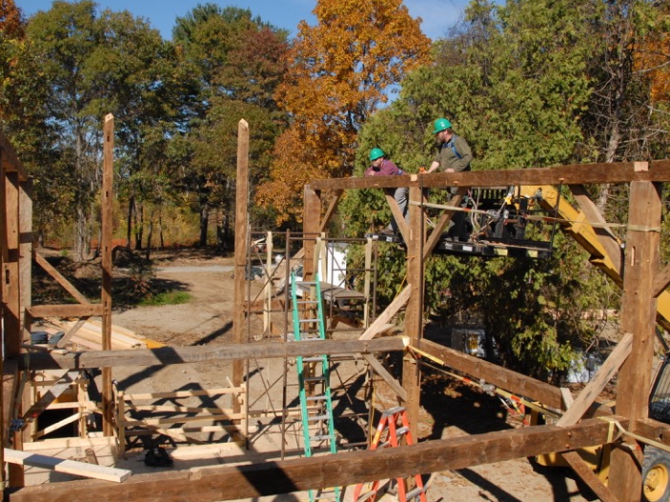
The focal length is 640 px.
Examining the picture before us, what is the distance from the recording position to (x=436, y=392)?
1439 centimetres

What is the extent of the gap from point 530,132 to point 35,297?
16.6m

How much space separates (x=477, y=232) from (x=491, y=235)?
0.24 m

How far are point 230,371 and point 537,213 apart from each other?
8.57 meters

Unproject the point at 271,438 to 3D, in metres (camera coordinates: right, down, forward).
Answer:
(-1.04, 3.06, 10.41)

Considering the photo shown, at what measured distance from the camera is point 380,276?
40.5 ft

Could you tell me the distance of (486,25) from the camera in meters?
16.2

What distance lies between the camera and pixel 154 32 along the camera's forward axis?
28.9m

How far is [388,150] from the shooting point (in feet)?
41.9

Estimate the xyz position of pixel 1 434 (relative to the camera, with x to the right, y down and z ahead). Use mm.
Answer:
(-2096, 1156, 3995)

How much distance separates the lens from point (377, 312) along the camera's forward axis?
1334 centimetres

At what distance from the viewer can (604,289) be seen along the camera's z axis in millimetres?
11196

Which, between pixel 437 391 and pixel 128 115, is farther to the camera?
pixel 128 115

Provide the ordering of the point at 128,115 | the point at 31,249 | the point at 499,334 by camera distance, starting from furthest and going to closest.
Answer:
the point at 128,115, the point at 499,334, the point at 31,249

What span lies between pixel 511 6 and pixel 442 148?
6.95 m

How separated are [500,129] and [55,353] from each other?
346 inches

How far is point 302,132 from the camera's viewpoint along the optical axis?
25279mm

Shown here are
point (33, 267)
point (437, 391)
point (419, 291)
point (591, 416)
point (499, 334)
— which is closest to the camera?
point (591, 416)

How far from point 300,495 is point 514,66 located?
8.87 m

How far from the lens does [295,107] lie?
24.4 m

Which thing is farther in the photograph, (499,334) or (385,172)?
(499,334)

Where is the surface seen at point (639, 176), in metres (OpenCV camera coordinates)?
(2.12, -0.52, 4.52)
